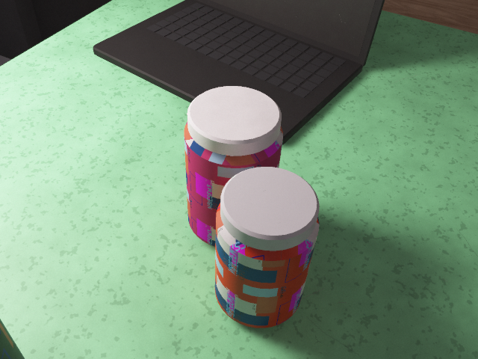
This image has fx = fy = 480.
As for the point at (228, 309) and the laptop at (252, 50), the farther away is the laptop at (252, 50).
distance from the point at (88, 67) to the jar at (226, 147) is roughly 36.3 centimeters
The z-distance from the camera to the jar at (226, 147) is 34.1 centimeters.
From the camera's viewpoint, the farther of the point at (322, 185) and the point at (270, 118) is the point at (322, 185).
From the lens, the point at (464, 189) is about 49.4 centimeters away.
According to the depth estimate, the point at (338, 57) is 64.9 centimeters from the camera.
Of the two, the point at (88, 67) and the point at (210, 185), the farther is the point at (88, 67).
